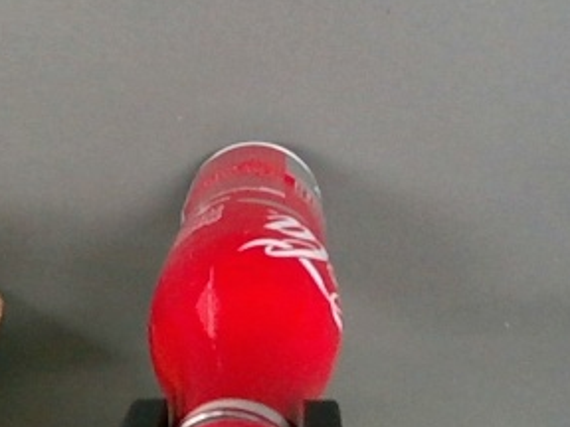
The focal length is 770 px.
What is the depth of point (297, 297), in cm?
18.9
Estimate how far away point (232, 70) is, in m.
0.302
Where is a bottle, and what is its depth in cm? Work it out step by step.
Position in the image: (244, 315)
Edge pixels: (155, 367), (331, 367)
Size in the image = 331 - 155 = 176 px
Real size: about 4.3 cm
Depth = focal length * real size / size in the image = 770 * 4.3 / 176 = 18.8 cm
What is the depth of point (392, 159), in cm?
31.4
